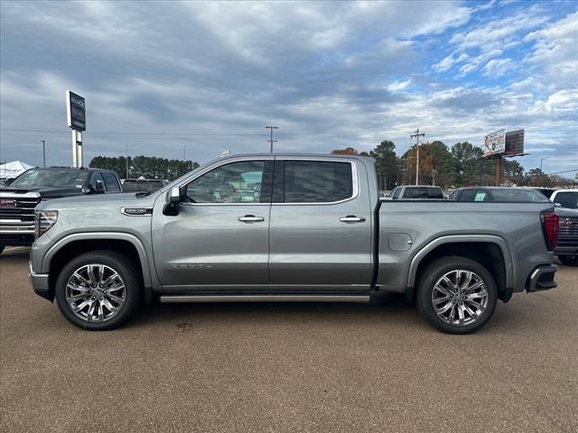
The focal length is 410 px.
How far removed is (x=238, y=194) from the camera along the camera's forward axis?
440 centimetres

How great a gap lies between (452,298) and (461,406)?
4.97ft

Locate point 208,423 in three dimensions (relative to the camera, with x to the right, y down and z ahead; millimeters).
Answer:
(-547, 1404, 2744)

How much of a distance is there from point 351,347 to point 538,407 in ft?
5.20

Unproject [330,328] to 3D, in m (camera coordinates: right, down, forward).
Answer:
(0.45, 1.24, 4.48)

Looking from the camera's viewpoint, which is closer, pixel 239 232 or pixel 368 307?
pixel 239 232

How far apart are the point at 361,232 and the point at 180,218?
191 cm

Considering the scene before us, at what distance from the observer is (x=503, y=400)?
10.0 ft

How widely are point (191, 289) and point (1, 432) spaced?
2.03m

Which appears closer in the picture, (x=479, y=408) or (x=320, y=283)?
(x=479, y=408)

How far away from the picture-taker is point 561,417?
2842mm

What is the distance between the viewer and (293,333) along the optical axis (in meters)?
4.36

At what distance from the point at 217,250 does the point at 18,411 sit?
2080 mm

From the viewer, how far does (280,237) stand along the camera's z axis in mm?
4246

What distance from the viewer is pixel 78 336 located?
422cm

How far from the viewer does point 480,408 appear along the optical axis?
116 inches

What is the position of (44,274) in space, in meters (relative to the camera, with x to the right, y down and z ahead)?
(-2.59, 0.62, 4.29)

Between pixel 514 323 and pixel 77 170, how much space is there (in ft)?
31.0

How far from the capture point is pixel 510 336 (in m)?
4.38

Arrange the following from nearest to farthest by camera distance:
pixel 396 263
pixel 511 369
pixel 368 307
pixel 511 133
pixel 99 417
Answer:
pixel 99 417 < pixel 511 369 < pixel 396 263 < pixel 368 307 < pixel 511 133

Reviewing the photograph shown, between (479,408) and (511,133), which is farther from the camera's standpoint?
(511,133)

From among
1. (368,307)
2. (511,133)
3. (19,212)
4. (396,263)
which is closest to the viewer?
(396,263)

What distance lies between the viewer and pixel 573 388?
3.25 m
